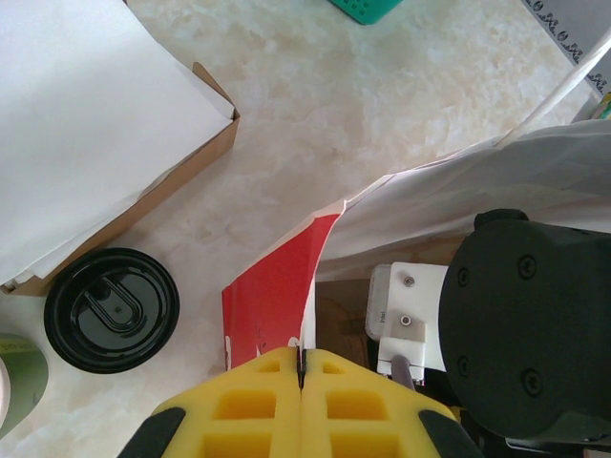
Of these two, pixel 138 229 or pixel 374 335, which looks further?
pixel 138 229

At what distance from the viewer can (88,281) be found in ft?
0.905

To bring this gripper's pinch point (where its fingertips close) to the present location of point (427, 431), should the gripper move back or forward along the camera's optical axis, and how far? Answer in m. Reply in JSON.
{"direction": "back", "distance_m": 0.036}

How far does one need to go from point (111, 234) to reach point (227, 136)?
12.3 centimetres

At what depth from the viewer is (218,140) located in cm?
30.7

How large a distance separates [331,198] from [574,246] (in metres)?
0.297

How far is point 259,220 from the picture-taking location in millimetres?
350

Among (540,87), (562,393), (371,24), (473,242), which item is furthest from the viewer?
(540,87)

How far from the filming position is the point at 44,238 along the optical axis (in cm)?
25.3

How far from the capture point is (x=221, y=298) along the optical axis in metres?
0.324

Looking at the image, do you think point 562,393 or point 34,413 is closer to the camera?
point 562,393

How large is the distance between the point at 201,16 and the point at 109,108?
15.6 centimetres

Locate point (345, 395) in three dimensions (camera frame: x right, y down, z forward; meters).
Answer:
(0.009, 0.031, 0.072)

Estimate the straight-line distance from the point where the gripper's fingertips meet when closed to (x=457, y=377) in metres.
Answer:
0.054

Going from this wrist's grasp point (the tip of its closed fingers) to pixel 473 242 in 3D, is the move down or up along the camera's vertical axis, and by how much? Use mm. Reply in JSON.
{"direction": "up", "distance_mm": 31}

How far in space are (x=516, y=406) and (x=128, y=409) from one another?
0.290 m

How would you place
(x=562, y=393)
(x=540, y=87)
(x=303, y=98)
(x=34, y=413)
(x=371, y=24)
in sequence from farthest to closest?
(x=540, y=87) > (x=371, y=24) > (x=303, y=98) > (x=34, y=413) > (x=562, y=393)

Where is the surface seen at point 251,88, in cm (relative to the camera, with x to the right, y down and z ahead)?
(-4.8, -14.4, 37.5)

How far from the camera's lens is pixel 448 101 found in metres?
0.440

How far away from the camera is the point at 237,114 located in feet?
1.003

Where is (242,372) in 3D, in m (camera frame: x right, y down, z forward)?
(-0.012, 0.029, 0.078)

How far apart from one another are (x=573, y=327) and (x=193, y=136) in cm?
27.6

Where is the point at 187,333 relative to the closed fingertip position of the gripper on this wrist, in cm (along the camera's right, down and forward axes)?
(-9.4, 5.1, 22.0)

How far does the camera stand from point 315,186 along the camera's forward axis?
37.2 cm

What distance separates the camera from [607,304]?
0.072 metres

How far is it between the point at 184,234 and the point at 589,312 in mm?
301

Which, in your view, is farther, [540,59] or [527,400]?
[540,59]
